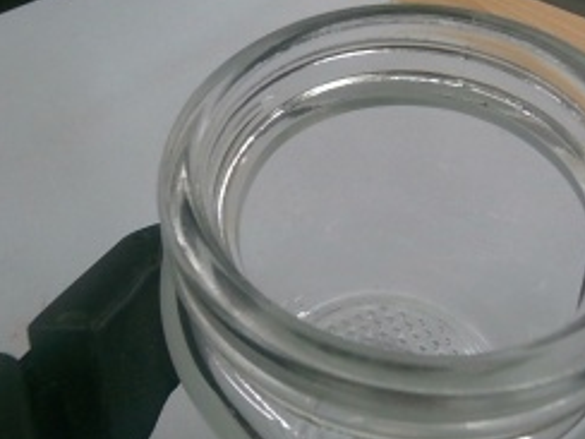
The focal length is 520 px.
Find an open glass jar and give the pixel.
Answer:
(423, 255)

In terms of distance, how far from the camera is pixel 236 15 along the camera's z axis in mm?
365

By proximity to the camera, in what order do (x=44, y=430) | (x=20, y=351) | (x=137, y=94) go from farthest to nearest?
(x=137, y=94), (x=20, y=351), (x=44, y=430)

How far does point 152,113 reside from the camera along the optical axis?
0.302 metres

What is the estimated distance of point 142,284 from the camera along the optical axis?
77mm

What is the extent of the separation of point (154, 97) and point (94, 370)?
0.266 m

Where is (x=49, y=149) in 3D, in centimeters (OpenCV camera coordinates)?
(-12.8, -3.7, 29.2)

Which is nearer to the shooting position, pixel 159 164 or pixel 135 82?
pixel 159 164

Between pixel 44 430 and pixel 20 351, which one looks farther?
pixel 20 351

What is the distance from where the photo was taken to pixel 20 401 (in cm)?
6.1

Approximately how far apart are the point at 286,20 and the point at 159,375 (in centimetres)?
31.4

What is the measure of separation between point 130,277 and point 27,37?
35.9 centimetres

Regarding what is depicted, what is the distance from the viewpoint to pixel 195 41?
1.139 feet

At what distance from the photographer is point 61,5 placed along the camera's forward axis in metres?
0.398

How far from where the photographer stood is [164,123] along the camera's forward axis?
295 millimetres

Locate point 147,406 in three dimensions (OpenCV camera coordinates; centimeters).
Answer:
(-2.1, 2.8, 8.0)

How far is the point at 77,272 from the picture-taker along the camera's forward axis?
0.234 m
